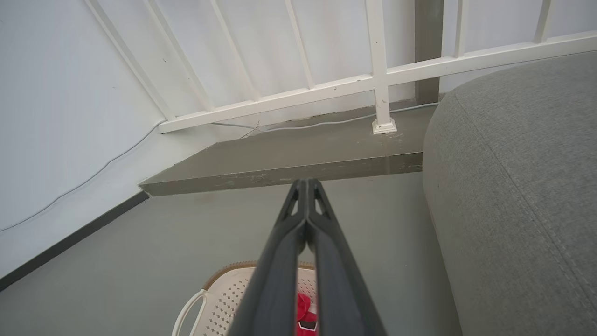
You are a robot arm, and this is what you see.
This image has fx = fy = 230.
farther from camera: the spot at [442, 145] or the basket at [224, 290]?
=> basket at [224, 290]
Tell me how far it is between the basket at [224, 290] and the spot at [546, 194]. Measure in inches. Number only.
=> 19.2
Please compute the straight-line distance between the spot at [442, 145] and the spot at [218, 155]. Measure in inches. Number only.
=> 32.0
